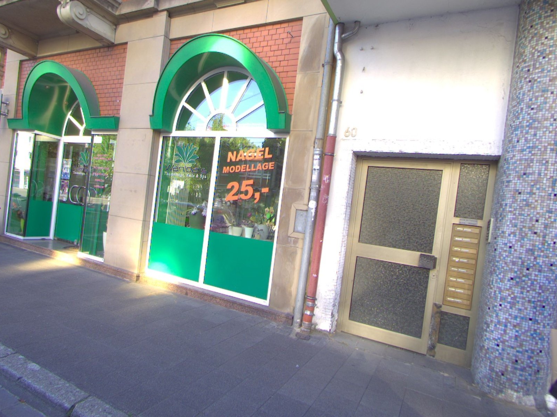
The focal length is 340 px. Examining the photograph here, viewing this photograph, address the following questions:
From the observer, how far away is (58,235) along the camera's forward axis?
7504mm

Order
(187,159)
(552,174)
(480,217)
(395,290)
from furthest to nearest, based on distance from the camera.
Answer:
(187,159)
(395,290)
(480,217)
(552,174)

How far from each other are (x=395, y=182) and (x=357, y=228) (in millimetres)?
722

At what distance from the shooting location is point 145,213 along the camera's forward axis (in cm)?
547

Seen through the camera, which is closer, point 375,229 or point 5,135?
point 375,229

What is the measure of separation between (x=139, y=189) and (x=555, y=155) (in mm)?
5227

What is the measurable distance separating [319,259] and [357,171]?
1.21 m

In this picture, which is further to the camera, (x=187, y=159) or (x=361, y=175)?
(x=187, y=159)

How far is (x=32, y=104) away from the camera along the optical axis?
22.2 feet

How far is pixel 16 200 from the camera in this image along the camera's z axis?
7487mm

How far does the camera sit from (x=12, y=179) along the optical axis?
24.0 ft

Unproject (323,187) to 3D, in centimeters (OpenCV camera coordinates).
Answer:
(54, -24, 424)

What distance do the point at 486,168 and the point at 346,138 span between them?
60.8 inches

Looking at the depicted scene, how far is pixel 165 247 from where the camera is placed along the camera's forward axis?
5.41m

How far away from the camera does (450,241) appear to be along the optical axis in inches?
157

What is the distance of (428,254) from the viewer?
13.4ft

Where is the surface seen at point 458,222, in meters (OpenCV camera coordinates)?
(2.02, 0.16, 3.98)

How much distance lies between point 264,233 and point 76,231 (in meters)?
4.56

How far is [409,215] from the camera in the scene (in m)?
4.20

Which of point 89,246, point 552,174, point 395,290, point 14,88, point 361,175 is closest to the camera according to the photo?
point 552,174

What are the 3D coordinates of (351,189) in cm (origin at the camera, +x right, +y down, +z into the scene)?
(91, -23, 436)

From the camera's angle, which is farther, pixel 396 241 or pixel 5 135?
pixel 5 135

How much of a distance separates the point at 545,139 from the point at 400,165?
1.41 meters
